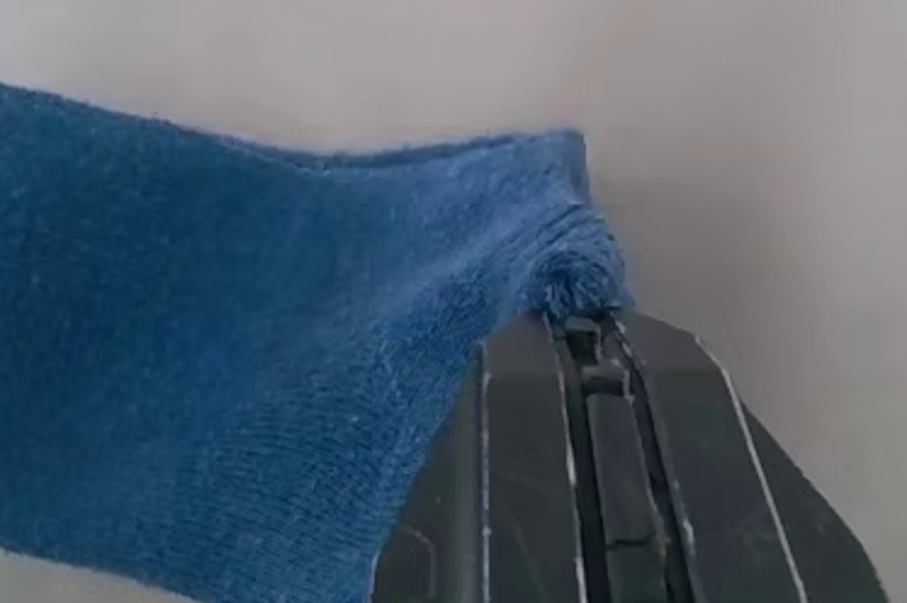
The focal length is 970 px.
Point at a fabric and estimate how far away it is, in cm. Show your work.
Location: (161, 353)
Opposite edges: (139, 579), (177, 128)
Size in the image = √((177 - 139)² + (579 - 128)²) = 453 px
Physical size ≈ 6.8 cm
Distance = focal length × physical size / size in the image = 970 × 6.8 / 453 = 14.6 cm
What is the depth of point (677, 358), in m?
0.079
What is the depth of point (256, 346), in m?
0.142
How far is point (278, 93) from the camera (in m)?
0.201
